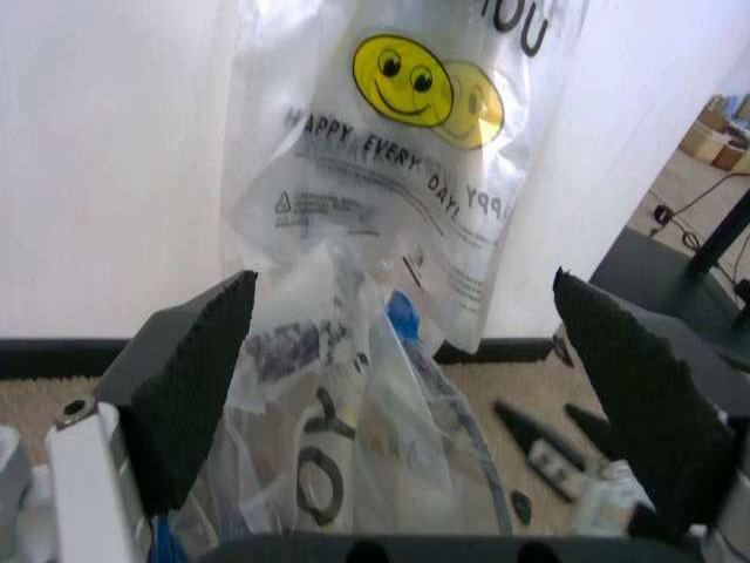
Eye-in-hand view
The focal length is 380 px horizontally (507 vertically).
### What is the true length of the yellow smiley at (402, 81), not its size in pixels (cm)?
Somewhere around 10.1 centimeters.

